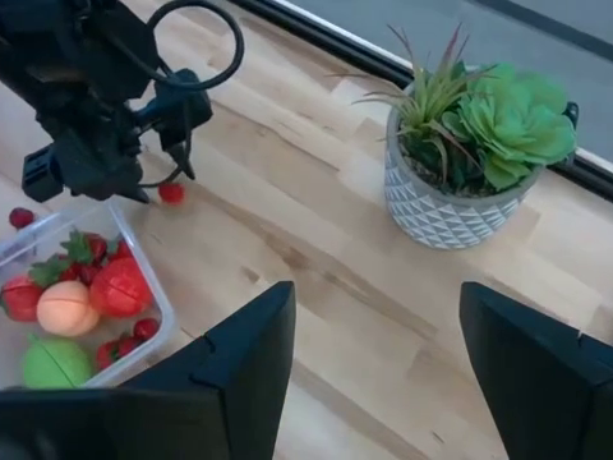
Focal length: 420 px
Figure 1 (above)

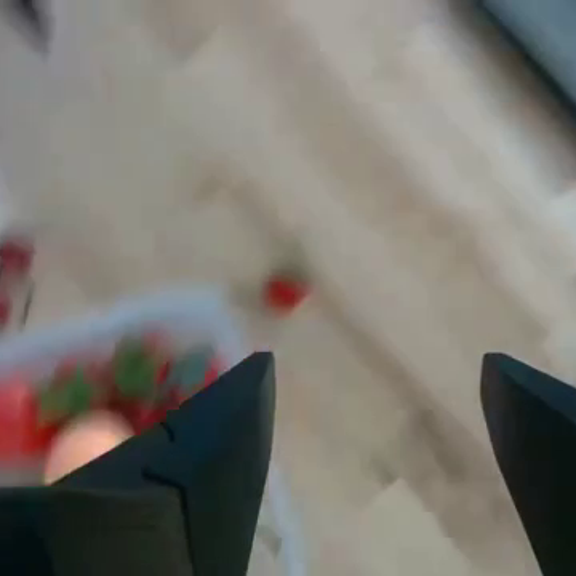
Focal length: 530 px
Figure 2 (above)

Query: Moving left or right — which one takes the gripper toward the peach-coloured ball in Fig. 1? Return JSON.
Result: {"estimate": "left"}
